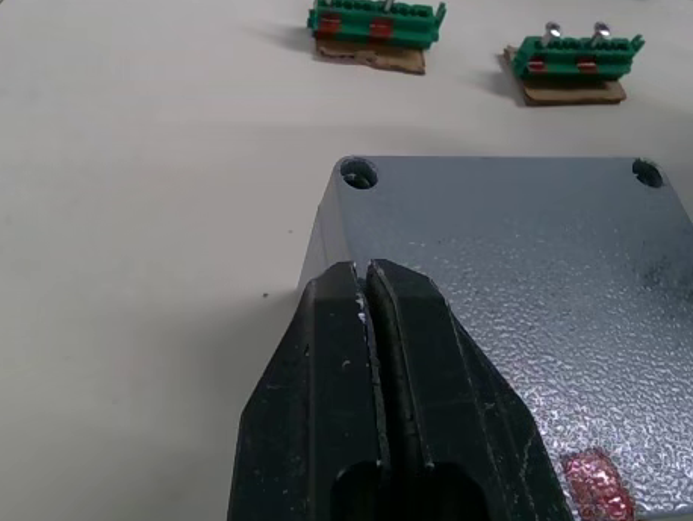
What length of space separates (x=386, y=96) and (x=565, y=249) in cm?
10.9

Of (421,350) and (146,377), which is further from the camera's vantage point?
(146,377)

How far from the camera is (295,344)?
7.4cm

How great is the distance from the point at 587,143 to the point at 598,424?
0.138 m

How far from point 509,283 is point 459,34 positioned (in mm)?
153

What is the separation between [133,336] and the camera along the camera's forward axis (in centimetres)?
14.7

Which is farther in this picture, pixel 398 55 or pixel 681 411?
pixel 398 55

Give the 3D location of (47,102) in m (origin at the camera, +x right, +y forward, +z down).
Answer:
(-0.095, 0.181, -0.050)

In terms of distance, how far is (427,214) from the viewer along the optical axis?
0.120 m

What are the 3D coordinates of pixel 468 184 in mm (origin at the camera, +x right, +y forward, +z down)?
(25, 126, -16)

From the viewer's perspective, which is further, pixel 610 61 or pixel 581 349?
pixel 610 61

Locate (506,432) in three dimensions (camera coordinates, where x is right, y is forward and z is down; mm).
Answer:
(16, 64, 18)

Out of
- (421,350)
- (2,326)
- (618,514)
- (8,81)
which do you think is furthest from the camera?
(8,81)

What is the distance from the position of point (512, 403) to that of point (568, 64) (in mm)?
184

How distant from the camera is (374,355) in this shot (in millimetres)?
72

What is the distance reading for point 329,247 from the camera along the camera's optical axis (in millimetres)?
122

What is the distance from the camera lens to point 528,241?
0.120m

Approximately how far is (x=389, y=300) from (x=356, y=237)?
0.036 metres

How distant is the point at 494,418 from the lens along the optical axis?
0.065 meters

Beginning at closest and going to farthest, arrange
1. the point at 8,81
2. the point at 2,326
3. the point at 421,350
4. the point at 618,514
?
the point at 421,350, the point at 618,514, the point at 2,326, the point at 8,81

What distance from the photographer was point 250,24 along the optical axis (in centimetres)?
21.7

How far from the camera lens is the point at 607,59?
22.0 centimetres
